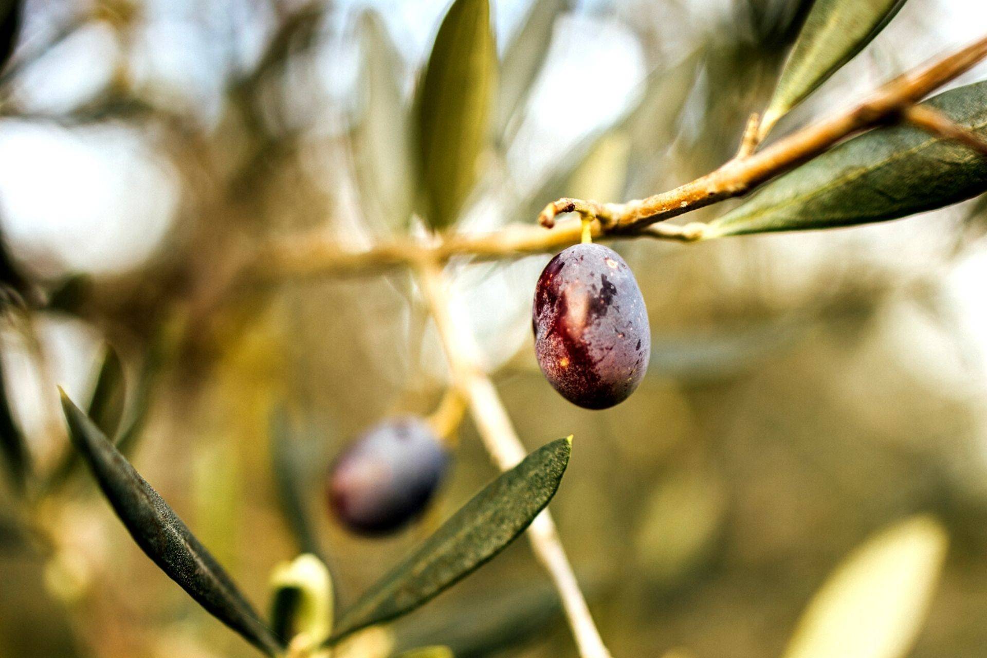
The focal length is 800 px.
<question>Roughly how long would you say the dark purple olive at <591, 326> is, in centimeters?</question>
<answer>1.9 centimeters.</answer>
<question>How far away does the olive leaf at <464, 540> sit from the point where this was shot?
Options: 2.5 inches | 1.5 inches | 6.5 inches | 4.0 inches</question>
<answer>4.0 inches</answer>
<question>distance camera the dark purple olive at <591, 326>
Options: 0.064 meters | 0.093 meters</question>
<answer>0.093 meters</answer>
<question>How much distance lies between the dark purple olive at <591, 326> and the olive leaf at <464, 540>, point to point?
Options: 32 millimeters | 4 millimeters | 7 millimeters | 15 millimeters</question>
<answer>32 millimeters</answer>
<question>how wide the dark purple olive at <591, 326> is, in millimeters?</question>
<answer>13 millimeters.</answer>
